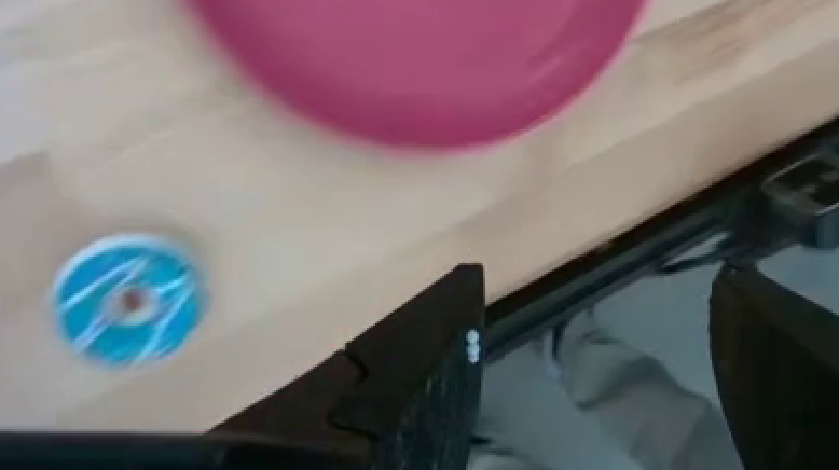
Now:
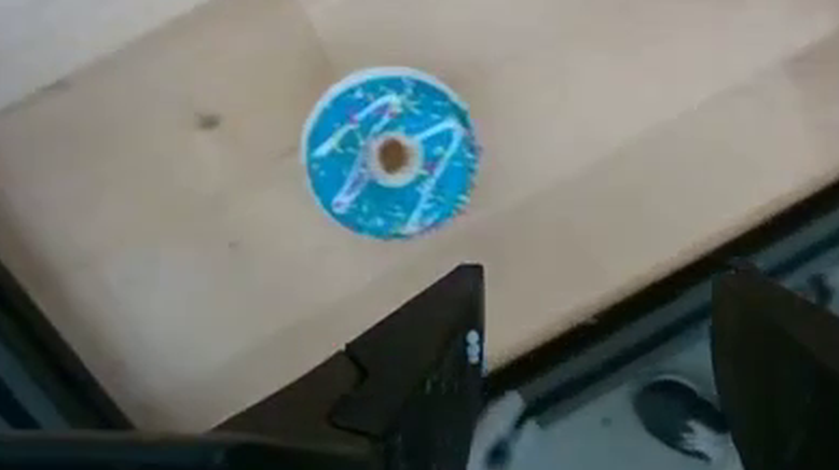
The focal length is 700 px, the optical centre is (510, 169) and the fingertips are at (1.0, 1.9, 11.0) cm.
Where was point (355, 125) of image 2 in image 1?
[104, 281]
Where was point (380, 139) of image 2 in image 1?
[123, 289]
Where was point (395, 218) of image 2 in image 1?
[131, 350]
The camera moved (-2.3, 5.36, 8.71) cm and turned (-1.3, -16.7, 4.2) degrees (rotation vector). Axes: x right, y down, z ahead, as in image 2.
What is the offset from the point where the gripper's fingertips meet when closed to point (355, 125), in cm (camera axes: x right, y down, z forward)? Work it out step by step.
Same point in image 1: (104, 281)
Lens distortion: small
Without the rotation = (104, 281) rotated by (1.3, 16.7, -4.2) degrees = (351, 273)
Disparity in y = 273 - 125 = 148 px
Pixels from centre = 273 - 169 = 104 px
Depth = (focal length · move down - pixels from centre · move ahead) / disparity = (700 · 5.36 - 104 · 8.71) / 148 = (3752 - 905.84) / 148 = 2846.16 / 148 = 19.2 cm
Right of the camera = (x - centre x) · depth / focal length = (355 - 510) · 19.2 / 700 = -4.3 cm
Down from the camera = (y - centre y) · depth / focal length = (125 - 169) · 19.2 / 700 = -1.2 cm
From the fingertips = (right, down, depth) - fingertips = (-4.3, -1.2, 19.2) - (1.0, 1.9, 11.0) = (-5.3, -3.1, 8.2) cm
Between the fingers? no
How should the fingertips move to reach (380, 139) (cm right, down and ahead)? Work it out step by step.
Same point in image 1: (123, 289)
Lens distortion: small
Without the rotation = (123, 289) rotated by (1.3, 16.7, -4.2) degrees = (367, 279)
Disparity in y = 279 - 139 = 140 px
Pixels from centre = 279 - 169 = 110 px
Depth = (focal length · move down - pixels from centre · move ahead) / disparity = (700 · 5.36 - 110 · 8.71) / 140 = (3752 - 958.1) / 140 = 2793.9 / 140 = 20.0 cm
Right of the camera = (x - centre x) · depth / focal length = (380 - 510) · 20.0 / 700 = -3.7 cm
Down from the camera = (y - centre y) · depth / focal length = (139 - 169) · 20.0 / 700 = -0.9 cm
From the fingertips = (right, down, depth) - fingertips = (-3.7, -0.9, 20.0) - (1.0, 1.9, 11.0) = (-4.7, -2.8, 9.0) cm
Between the fingers? no
